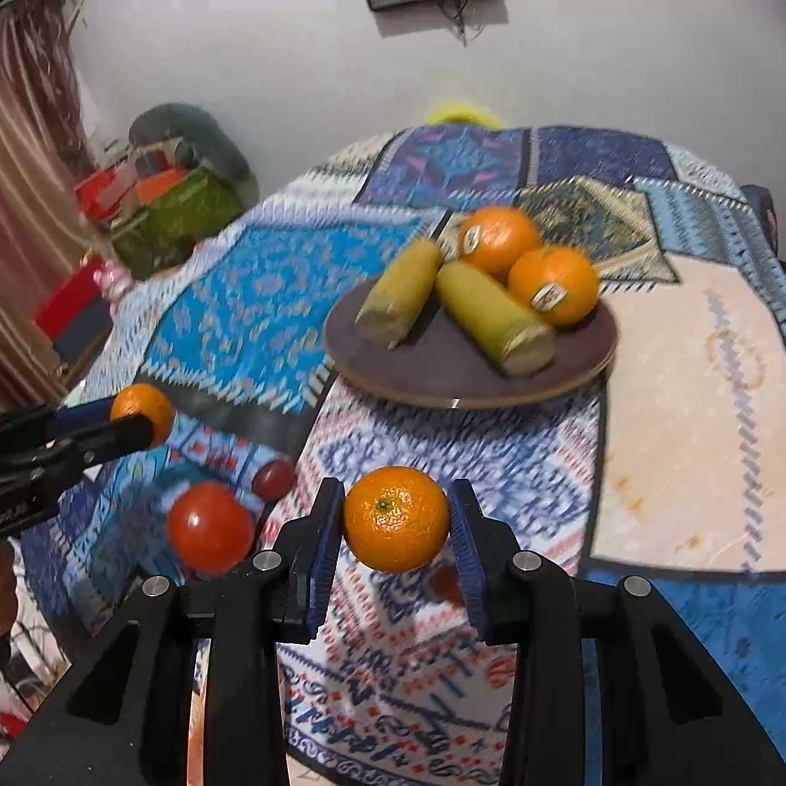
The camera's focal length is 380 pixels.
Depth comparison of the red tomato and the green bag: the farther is the green bag.
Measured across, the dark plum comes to 2.0cm.
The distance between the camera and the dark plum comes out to 19.8cm.
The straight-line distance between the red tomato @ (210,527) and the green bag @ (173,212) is 142.5cm.
